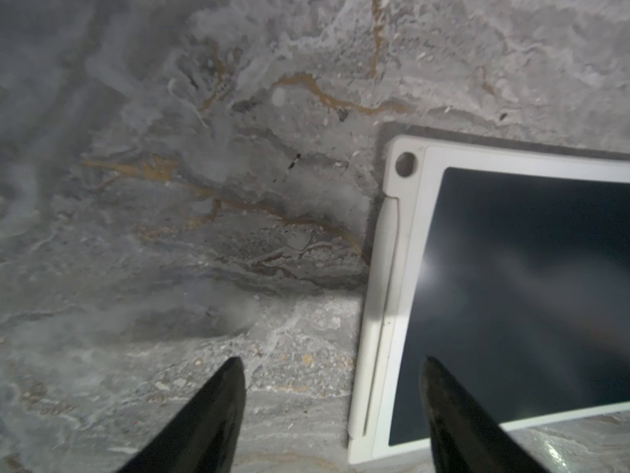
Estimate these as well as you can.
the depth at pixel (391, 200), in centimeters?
9.9 centimeters
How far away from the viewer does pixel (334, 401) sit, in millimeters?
136 millimeters
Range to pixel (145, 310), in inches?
4.1 inches
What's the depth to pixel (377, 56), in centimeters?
8.1 centimeters
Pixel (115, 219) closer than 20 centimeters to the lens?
yes
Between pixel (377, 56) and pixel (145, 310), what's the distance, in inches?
4.6 inches
